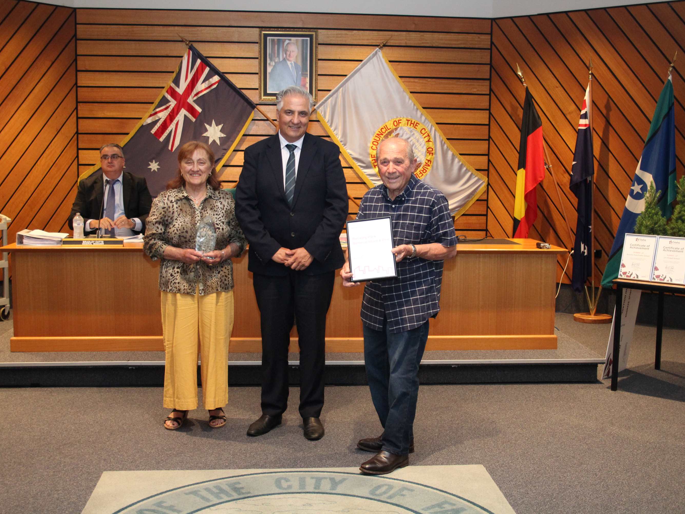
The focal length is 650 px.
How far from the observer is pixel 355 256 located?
2787mm

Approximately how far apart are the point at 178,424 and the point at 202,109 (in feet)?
13.1

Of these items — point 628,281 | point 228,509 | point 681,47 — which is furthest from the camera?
point 681,47

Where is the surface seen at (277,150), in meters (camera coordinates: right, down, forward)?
(-0.33, -0.55, 3.34)

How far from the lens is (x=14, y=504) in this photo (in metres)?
2.61

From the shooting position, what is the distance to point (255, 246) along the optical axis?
128 inches

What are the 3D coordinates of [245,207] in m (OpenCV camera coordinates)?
(-0.49, -0.25, 3.30)

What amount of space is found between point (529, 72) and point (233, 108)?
305 centimetres

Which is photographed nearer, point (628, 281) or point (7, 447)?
point (7, 447)

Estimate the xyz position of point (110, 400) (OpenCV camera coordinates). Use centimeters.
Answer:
(-138, 85, 388)

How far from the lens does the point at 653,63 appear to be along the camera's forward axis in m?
6.06

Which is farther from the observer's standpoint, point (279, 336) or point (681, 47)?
point (681, 47)

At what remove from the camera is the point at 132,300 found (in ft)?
14.2

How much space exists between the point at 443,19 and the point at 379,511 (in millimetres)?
5572

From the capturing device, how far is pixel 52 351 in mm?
4321

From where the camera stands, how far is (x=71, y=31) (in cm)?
661

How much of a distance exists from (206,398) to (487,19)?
518cm

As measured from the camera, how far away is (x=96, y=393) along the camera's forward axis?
13.2 feet

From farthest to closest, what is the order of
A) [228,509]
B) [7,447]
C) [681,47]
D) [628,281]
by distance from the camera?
[681,47]
[628,281]
[7,447]
[228,509]

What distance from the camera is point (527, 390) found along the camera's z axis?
4142 millimetres

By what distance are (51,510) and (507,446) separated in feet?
6.80

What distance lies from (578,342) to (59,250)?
3.69 meters

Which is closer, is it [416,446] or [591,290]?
[416,446]
